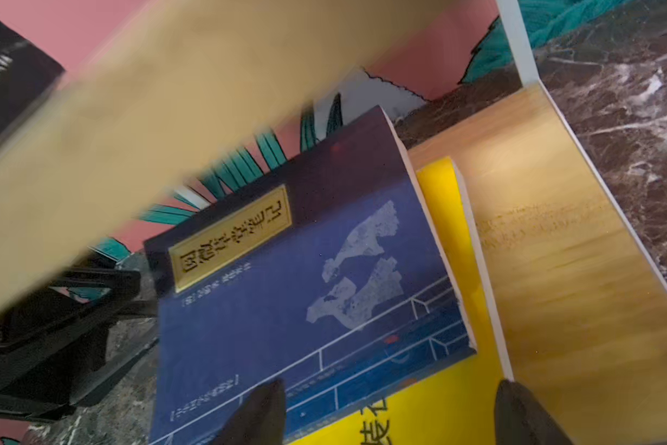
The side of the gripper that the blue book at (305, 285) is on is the left.
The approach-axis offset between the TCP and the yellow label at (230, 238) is 137 mm.
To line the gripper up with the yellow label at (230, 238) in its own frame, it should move 98 mm left and 43 mm down.
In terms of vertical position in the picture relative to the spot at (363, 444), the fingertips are further up.
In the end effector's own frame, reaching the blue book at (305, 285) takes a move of 39 mm left, 37 mm down and 87 mm forward.
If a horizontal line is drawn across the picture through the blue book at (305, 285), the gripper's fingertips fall below it.
